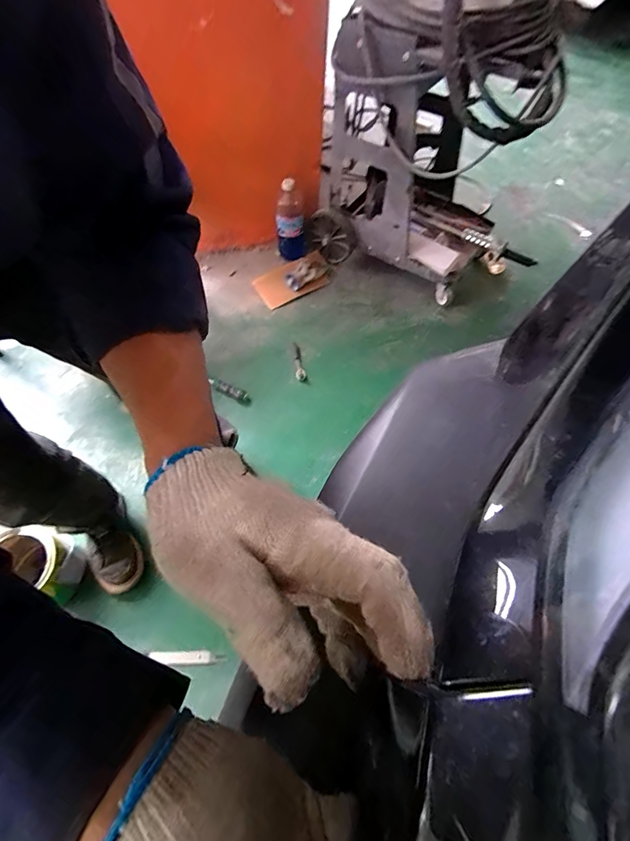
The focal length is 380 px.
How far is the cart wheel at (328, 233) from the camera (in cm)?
142.0
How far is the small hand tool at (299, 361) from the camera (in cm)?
126.1
